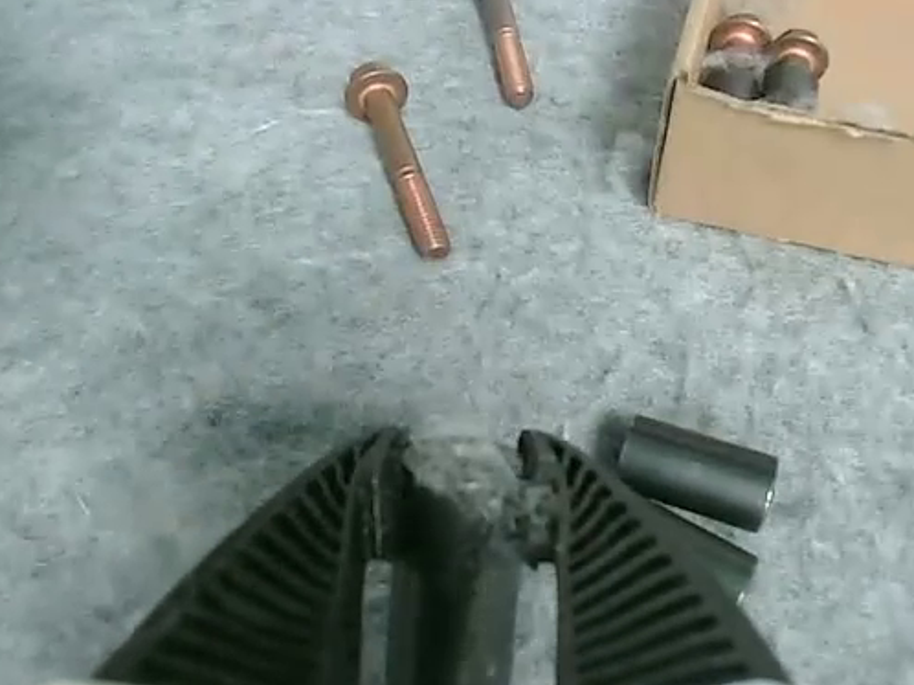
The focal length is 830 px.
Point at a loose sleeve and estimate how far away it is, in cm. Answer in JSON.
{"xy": [698, 472], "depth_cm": 17.9}
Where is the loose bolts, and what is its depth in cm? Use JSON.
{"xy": [401, 158], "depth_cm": 24.6}
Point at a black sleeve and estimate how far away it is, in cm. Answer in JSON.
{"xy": [450, 579], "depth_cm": 10.5}
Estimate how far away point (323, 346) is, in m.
0.21
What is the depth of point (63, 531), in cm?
18.5
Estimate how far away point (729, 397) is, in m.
0.21
